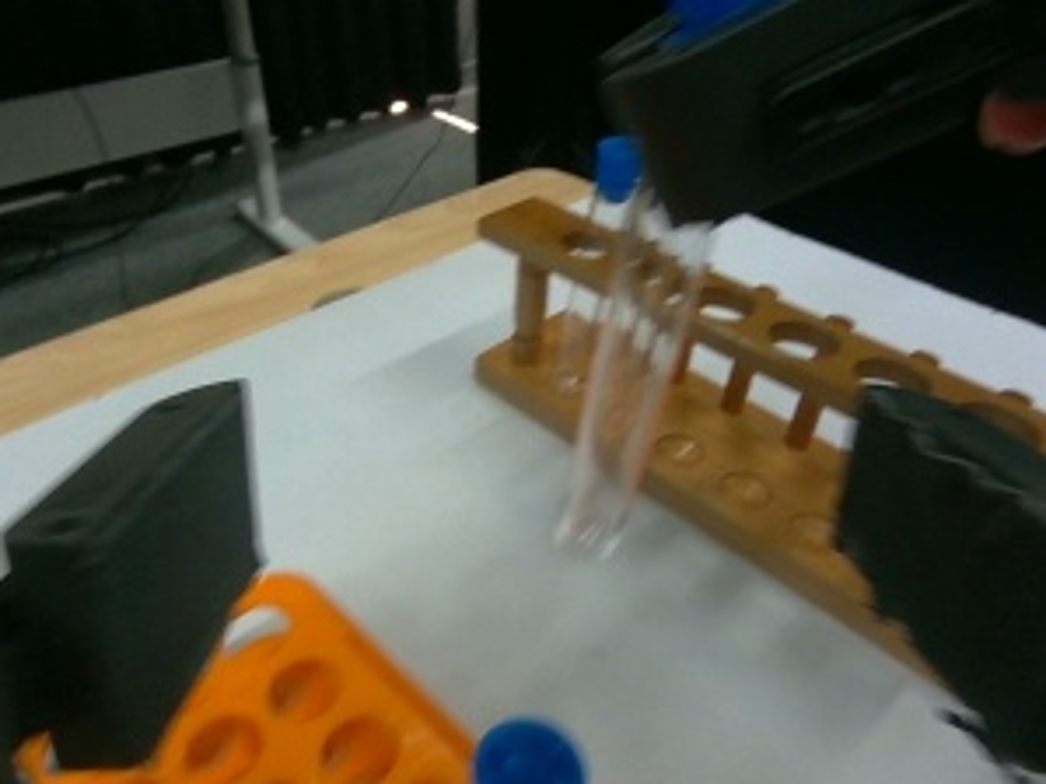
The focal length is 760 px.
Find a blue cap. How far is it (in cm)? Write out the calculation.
Location: (529, 768)
Edges: (477, 768), (582, 768)
Span in pixels = 582 - 477 = 105 px
Actual span ≈ 1.5 cm
Depth = focal length × actual span / span in pixels = 760 × 1.5 / 105 = 10.9 cm
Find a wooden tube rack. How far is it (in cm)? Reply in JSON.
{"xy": [746, 470], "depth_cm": 30.0}
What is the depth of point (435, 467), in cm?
32.2
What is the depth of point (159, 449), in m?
0.080
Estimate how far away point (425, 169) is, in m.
2.155
